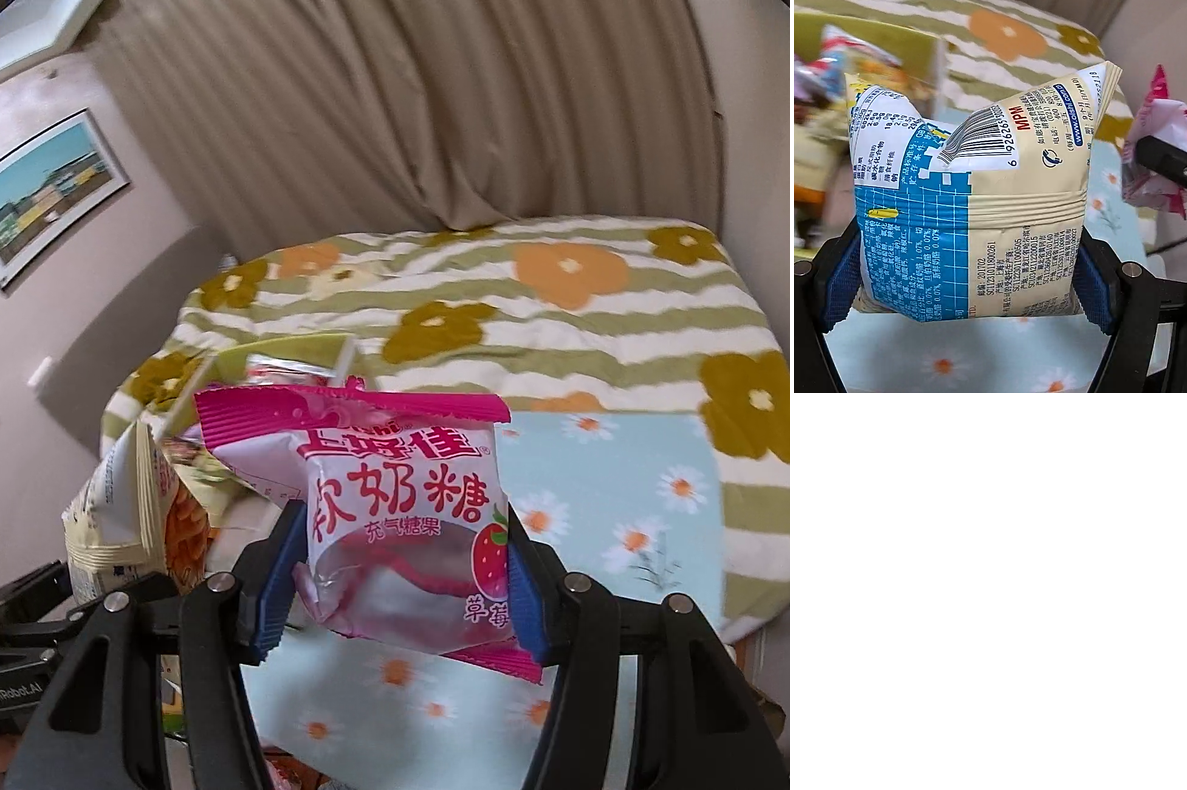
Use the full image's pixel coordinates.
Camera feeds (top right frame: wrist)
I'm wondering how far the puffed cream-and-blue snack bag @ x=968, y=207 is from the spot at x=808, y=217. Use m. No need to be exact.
It's about 0.21 m.
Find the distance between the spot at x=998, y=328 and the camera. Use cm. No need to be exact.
That's 32 cm.
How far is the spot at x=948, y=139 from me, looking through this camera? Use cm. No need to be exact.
Somewhere near 9 cm.
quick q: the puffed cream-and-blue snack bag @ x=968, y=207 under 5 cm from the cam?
No.
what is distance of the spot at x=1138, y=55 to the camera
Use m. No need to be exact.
0.99 m from the camera.
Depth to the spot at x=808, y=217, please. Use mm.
The spot at x=808, y=217 sits about 225 mm away.
